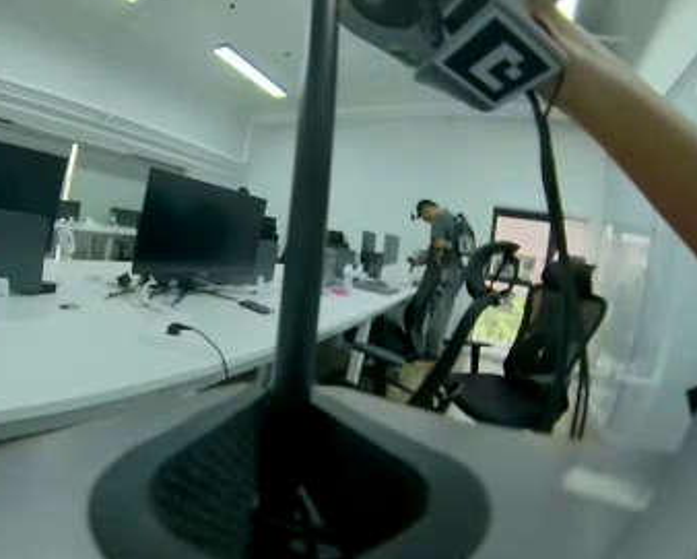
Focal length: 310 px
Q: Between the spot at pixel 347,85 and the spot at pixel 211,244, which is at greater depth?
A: spot at pixel 347,85
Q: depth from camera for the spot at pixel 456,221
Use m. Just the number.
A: 2.41
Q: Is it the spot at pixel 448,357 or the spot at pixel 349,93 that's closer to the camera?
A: spot at pixel 448,357
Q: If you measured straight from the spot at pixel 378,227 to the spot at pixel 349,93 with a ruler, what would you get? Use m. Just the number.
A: 2.03
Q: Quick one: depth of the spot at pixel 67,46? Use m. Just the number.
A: 1.98
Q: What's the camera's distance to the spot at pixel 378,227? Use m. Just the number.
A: 4.21
